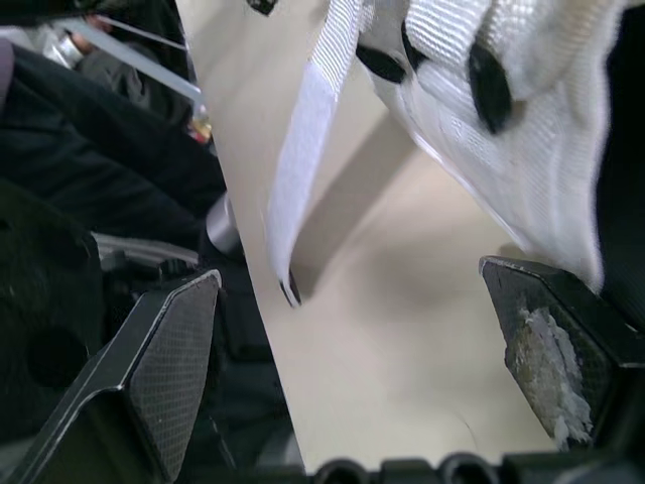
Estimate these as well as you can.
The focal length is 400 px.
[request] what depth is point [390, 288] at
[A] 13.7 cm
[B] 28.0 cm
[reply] A
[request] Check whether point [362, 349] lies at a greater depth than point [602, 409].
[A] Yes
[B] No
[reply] A
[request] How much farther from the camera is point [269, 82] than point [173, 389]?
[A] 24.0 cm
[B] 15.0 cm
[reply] B
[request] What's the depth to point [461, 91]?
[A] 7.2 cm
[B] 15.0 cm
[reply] A
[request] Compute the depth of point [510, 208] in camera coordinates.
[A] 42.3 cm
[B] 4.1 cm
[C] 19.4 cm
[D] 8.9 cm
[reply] D
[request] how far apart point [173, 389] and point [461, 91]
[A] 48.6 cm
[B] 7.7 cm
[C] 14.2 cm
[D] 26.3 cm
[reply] B
